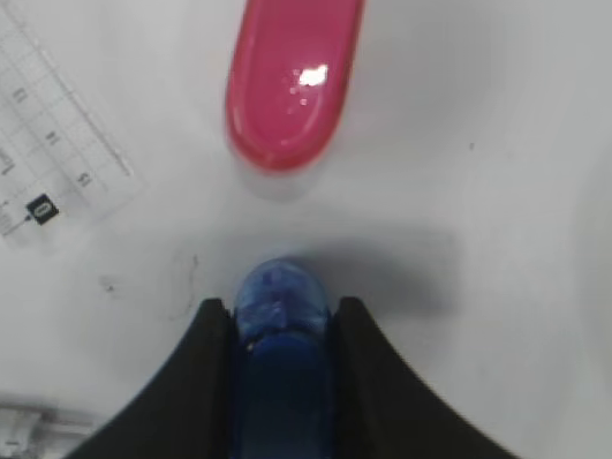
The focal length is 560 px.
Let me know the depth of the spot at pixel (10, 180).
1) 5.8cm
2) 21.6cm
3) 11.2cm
3

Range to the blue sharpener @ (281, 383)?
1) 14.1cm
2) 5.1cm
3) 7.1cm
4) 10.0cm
4

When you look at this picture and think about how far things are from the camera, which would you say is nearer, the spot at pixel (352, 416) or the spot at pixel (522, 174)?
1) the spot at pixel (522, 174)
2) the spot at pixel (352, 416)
2

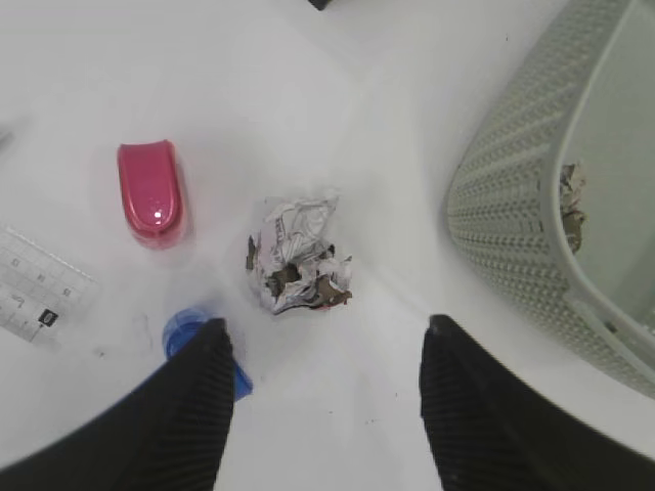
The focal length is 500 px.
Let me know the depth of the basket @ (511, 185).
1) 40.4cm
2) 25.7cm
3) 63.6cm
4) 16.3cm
4

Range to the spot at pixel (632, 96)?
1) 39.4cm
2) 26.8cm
2

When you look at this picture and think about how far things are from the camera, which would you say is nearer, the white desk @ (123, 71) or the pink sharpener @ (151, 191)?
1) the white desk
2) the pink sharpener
2

